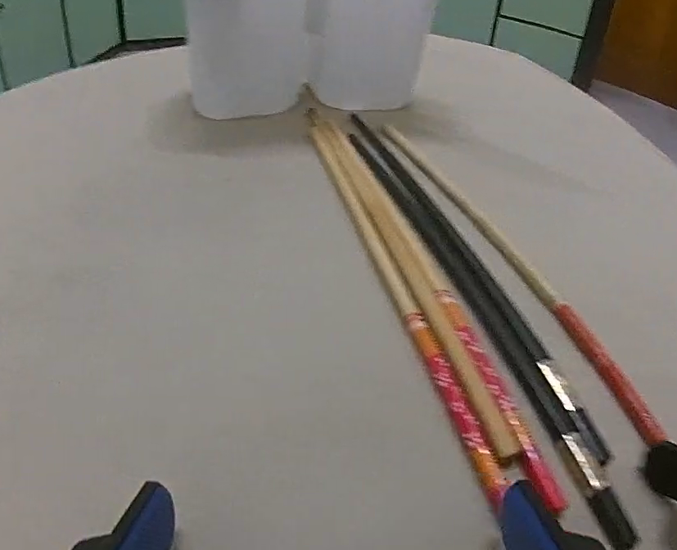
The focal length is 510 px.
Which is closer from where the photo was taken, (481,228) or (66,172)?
(481,228)

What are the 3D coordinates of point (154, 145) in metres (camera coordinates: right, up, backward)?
(-0.102, 0.076, -0.265)

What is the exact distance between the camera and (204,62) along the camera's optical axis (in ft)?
0.864

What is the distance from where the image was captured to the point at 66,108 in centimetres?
30.9

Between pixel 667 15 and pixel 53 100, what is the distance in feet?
9.658

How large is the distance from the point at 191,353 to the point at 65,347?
48 millimetres

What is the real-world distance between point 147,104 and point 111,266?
0.166 metres

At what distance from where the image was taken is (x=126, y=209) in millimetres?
218

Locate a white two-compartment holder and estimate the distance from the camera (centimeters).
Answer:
(311, 20), 26.2 centimeters

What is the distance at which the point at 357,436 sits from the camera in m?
0.139

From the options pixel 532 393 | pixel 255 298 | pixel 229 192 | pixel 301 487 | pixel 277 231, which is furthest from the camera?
pixel 229 192

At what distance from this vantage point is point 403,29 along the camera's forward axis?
275mm

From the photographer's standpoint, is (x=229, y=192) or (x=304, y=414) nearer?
(x=304, y=414)

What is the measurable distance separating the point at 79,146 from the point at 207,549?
24.6cm

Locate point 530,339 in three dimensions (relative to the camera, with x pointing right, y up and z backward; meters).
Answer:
(0.068, -0.021, -0.167)

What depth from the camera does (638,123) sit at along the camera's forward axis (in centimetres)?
194.3

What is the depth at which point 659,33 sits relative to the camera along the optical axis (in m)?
2.126

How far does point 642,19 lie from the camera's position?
2107 millimetres
